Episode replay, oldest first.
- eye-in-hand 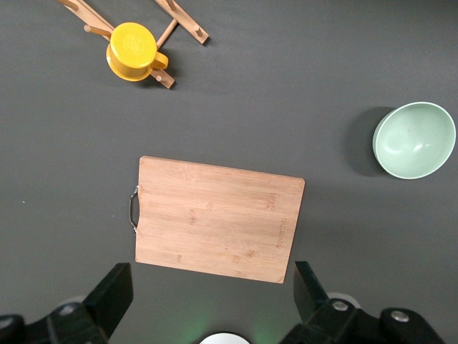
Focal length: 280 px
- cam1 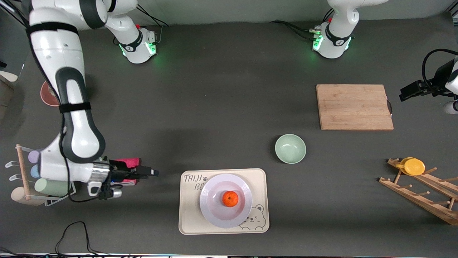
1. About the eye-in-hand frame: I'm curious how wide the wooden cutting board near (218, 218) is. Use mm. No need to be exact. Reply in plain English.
Around 326 millimetres, I'd say.
